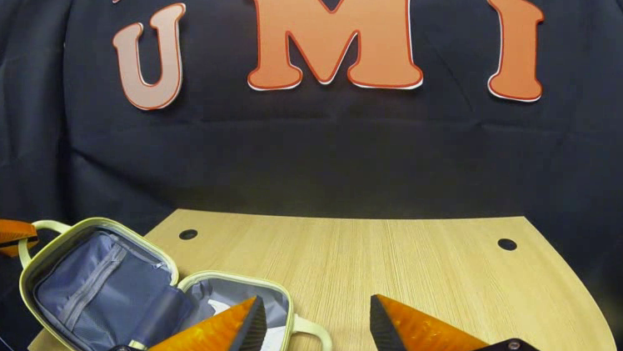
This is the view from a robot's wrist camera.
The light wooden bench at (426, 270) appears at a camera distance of 49 cm.
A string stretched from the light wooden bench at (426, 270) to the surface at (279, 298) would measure 31 cm.
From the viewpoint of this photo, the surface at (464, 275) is 46 cm away.
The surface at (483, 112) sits 48 cm from the camera.
